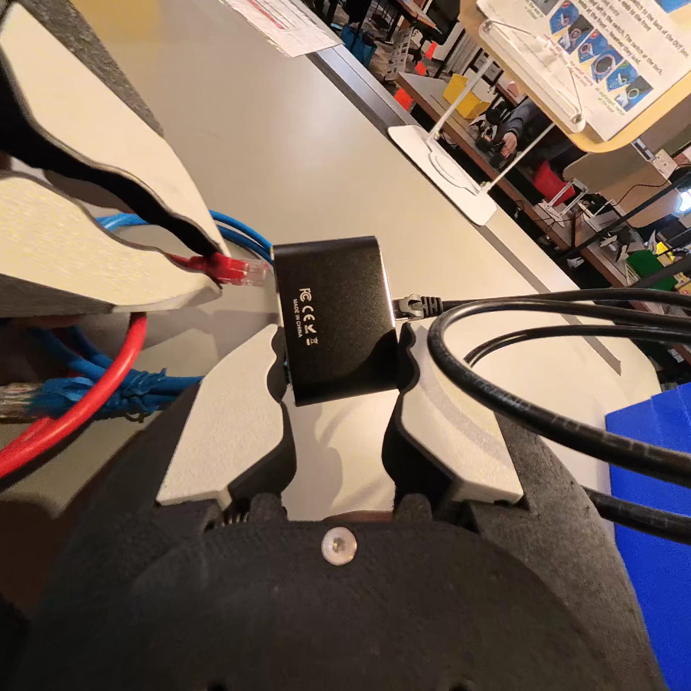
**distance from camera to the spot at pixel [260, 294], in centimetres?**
20.8

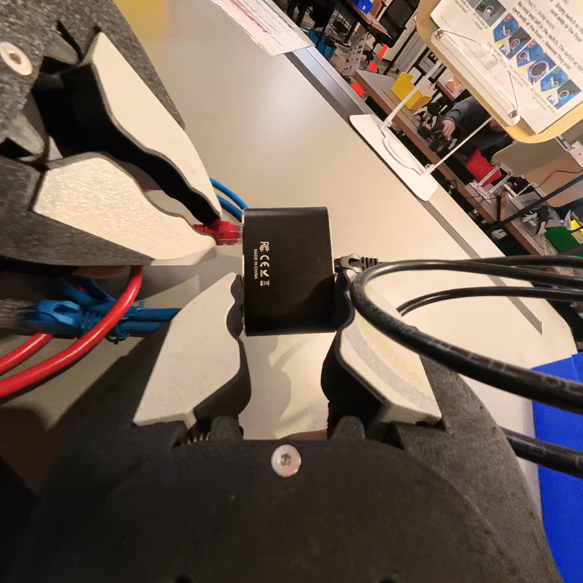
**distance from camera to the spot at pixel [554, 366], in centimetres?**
34.6

